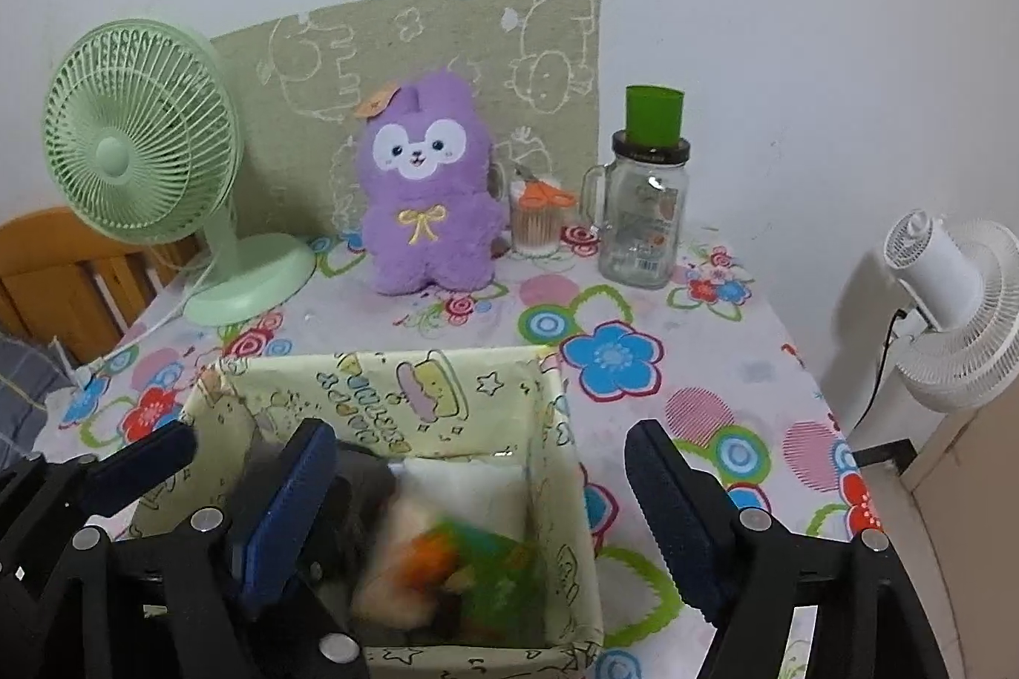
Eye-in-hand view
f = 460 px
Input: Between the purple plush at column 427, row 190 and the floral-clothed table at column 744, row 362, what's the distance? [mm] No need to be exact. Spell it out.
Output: three hundred seventeen millimetres
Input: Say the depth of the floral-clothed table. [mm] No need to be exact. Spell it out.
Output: three hundred thirty-three millimetres
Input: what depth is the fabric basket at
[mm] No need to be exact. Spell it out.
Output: two hundred thirty-three millimetres
